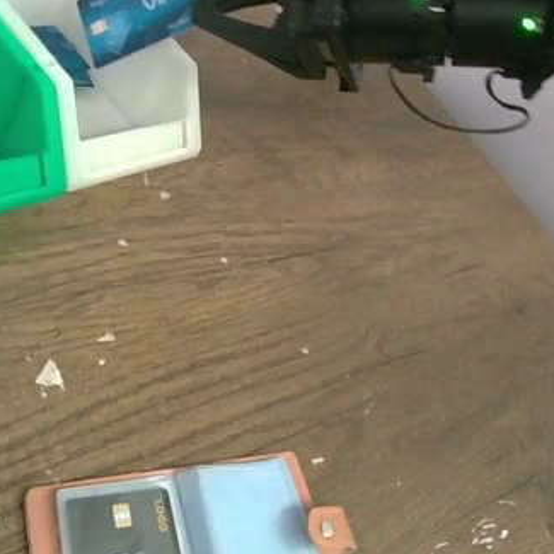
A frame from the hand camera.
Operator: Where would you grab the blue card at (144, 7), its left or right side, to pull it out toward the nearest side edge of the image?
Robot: left
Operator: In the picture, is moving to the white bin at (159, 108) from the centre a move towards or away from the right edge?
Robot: away from
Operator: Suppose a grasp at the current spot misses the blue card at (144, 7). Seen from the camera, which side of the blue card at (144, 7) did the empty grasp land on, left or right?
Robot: right
